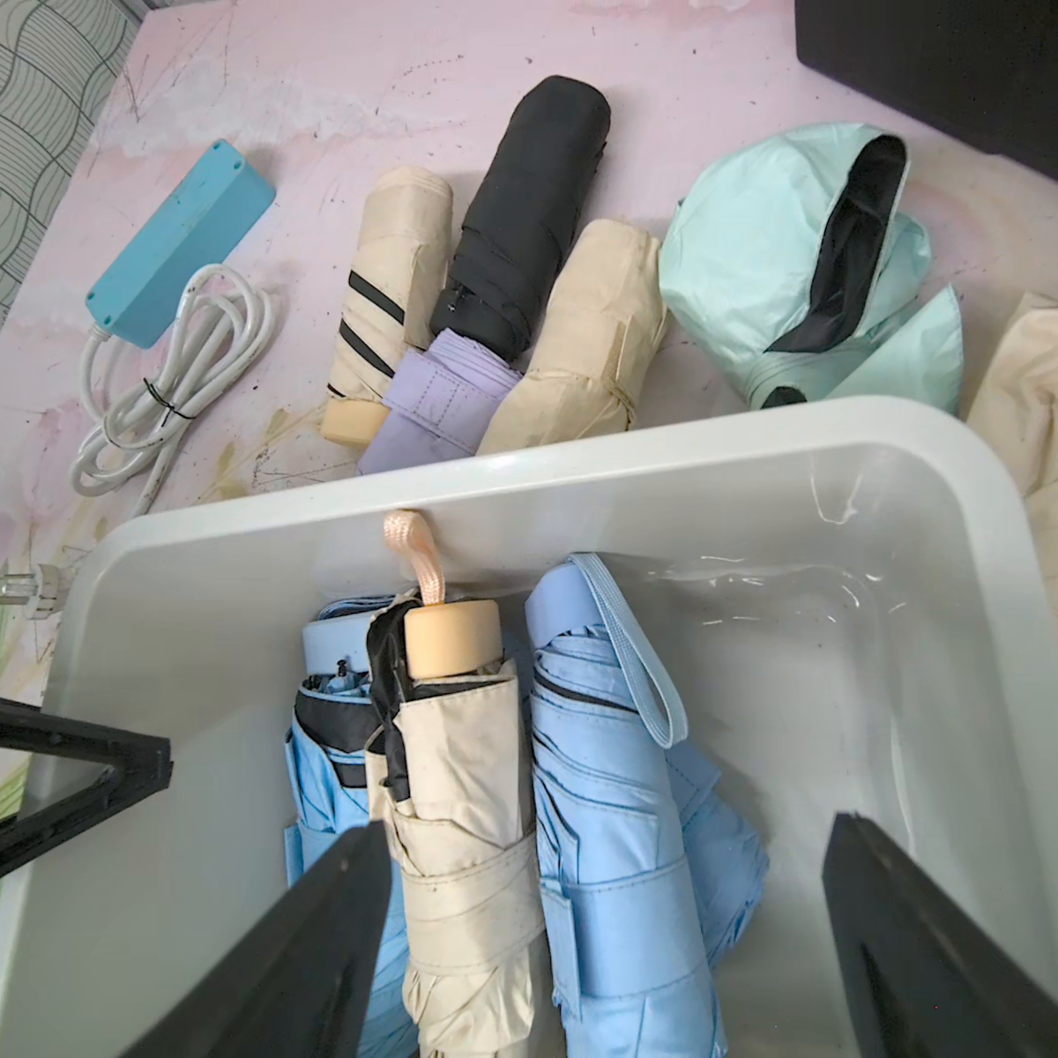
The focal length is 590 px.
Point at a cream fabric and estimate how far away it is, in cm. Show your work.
Location: (606, 317)
Endpoints: (540, 332), (642, 380)
Span in the image = sqrt((642 - 540)**2 + (380 - 332)**2) = 113 px
Real span ~ 5.4 cm
Distance from the camera = focal length * real span / span in the image = 590 * 5.4 / 113 = 28.2 cm
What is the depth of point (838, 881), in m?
0.092
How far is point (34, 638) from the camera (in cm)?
42.0
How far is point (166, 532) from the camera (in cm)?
20.1
